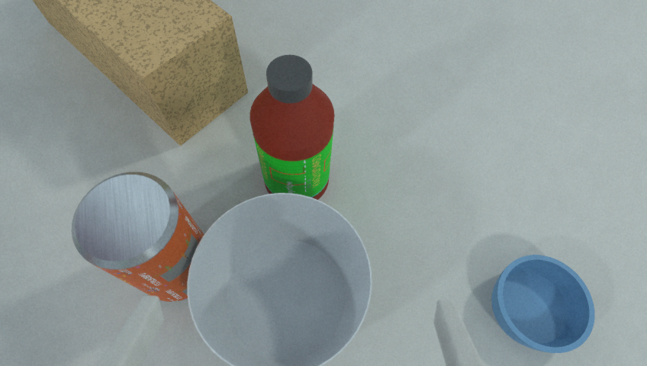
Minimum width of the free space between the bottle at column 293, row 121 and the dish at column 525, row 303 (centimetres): 16.9
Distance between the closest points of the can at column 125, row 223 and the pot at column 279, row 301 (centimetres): 0.5
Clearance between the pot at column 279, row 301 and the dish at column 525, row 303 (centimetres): 11.4
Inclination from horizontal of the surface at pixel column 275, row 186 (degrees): 90
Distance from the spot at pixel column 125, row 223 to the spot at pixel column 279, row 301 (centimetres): 14.9
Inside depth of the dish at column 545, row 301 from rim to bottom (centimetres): 2.4
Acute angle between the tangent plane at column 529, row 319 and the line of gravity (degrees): 90
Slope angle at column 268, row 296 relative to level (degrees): 0
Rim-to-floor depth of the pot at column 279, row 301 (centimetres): 7.5
